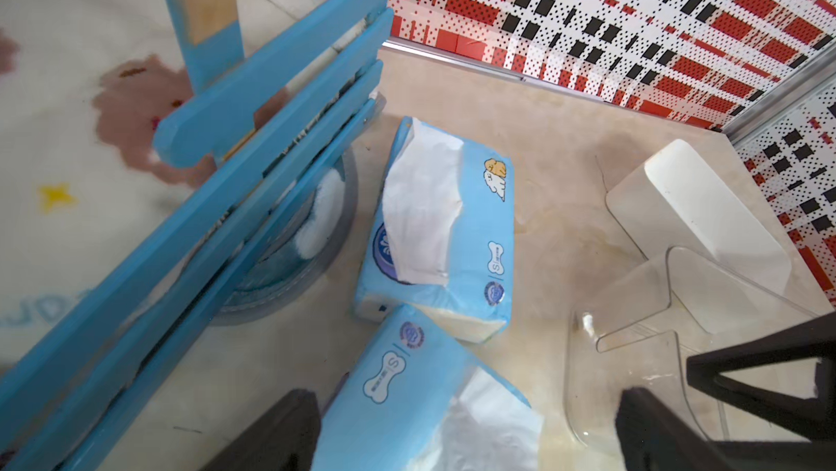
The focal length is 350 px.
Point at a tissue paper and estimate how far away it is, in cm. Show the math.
Position in the image: (423, 203)
Endpoints: (383, 196), (460, 209)
Size in the image = √((460 − 383)² + (209 − 196)²) = 78 px
Physical size ≈ 5.4 cm
Distance from the camera = focal length × physical size ÷ size in the image = 350 × 5.4 ÷ 78 = 24.2 cm
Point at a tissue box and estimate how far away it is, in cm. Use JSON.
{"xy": [468, 307], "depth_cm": 21.4}
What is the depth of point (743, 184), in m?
0.577
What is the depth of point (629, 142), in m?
0.498
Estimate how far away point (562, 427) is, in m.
0.262
